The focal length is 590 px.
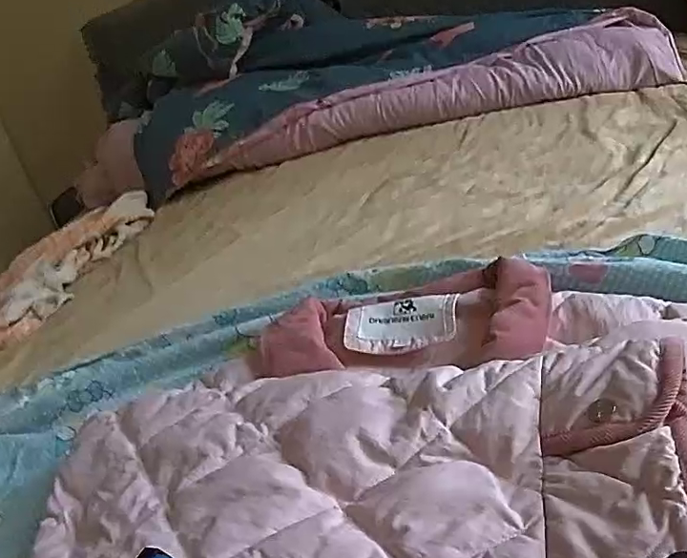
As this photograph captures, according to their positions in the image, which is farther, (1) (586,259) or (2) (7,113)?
(2) (7,113)

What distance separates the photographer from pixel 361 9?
174.4 cm

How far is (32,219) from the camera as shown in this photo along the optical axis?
2.552m

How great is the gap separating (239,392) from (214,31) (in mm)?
1215

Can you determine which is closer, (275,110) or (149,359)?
(149,359)

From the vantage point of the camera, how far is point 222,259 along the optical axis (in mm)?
833

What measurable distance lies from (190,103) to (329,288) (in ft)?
3.171

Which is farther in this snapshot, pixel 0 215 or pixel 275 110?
pixel 0 215

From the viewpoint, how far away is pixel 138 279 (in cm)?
93.1

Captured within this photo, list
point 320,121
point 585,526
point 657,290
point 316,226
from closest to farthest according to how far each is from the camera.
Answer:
point 585,526 < point 657,290 < point 316,226 < point 320,121

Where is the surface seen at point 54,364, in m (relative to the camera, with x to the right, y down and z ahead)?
(-0.411, 0.102, 0.754)

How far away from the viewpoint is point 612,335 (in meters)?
0.335

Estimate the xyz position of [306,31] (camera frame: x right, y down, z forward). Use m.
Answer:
(-0.107, -0.639, 1.415)

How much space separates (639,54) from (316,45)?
2.421ft

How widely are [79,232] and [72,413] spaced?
27.50 inches

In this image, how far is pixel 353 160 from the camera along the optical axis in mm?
1066

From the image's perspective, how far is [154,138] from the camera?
4.489 feet

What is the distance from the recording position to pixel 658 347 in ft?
0.921

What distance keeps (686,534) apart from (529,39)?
3.690 feet

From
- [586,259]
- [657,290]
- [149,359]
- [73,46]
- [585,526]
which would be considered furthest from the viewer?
[73,46]

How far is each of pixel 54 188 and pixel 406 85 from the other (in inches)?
80.22

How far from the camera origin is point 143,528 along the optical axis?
0.985 feet

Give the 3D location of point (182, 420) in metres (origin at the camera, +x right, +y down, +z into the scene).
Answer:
(-0.111, 0.092, 0.380)
